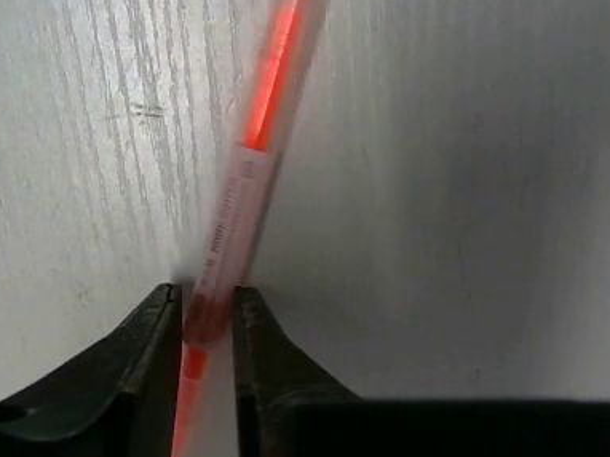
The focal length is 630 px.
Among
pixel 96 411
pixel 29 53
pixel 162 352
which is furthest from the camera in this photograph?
pixel 29 53

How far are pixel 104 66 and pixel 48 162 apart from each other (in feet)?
0.086

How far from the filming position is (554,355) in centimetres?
15.2

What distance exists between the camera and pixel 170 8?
13.4 centimetres

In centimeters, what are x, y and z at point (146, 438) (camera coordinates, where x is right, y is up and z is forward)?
(-2.3, -3.0, 8.8)

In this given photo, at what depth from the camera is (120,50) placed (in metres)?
0.136

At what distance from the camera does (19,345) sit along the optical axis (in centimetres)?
15.3

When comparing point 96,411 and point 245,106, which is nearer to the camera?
point 96,411

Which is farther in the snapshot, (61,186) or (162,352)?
(61,186)

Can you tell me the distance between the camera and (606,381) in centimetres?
15.3

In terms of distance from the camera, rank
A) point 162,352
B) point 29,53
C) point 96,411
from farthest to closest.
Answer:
point 29,53, point 162,352, point 96,411

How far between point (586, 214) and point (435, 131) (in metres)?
0.038

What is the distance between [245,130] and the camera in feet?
0.459

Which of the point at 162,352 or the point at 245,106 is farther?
the point at 245,106

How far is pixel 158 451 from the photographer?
0.103m

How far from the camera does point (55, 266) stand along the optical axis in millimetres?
148

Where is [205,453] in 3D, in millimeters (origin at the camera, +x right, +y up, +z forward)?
(-26, -58, 159)

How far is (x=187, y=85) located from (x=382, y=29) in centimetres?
4.3

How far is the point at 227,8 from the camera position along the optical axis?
134 millimetres

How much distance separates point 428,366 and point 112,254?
8.0 cm

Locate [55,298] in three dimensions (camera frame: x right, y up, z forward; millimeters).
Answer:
(-62, -17, 150)

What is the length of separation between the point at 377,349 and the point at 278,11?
3.16 inches

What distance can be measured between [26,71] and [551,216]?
0.122 metres
